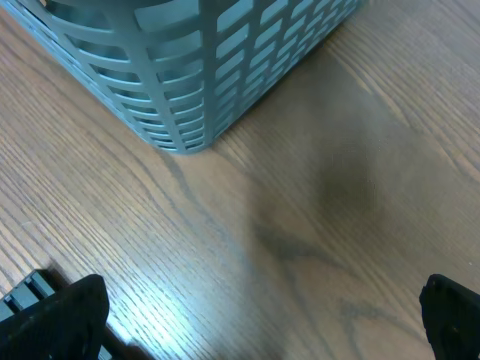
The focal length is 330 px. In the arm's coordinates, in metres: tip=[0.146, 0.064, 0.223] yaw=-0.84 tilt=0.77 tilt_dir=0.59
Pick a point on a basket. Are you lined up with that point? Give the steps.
Basket: pixel (176, 60)
Where the gripper would land if it went straight down: (228, 286)
Gap right in the picture ~ -0.038 m
Gap up in the picture ~ 0.113 m
Picture right, in the arm's axes = (cos(yaw), sin(yaw)) = (cos(-0.84), sin(-0.84)) = (0.667, -0.745)
Picture up, in the arm's axes = (-sin(yaw), cos(yaw)) = (0.745, 0.667)
Move = gap right * picture right + gap up * picture up = -0.038 * (0.667, -0.745) + 0.113 * (0.745, 0.667) = (0.059, 0.104) m
Target = tip + move = (0.146, 0.064) + (0.059, 0.104) = (0.205, 0.168) m
Distance to move = sqrt(0.059**2 + 0.104**2) = 0.120 m
Lined up (within 0.02 m)? 0.120 >= 0.02, so no
